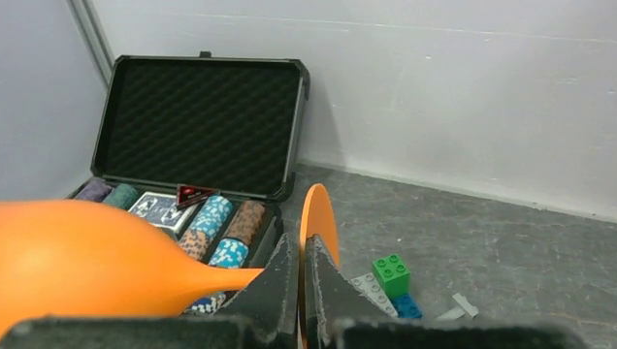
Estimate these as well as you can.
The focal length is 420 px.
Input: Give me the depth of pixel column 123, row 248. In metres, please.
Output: 0.166
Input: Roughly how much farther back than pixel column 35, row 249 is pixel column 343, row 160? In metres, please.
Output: 0.568
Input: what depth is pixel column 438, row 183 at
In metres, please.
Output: 0.667
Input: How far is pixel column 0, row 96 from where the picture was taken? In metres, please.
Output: 0.671
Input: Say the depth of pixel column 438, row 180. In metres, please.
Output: 0.669
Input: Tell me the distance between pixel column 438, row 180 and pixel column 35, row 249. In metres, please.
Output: 0.598
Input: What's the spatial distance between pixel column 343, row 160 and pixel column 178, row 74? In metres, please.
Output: 0.307
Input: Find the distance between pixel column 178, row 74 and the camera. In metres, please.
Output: 0.677
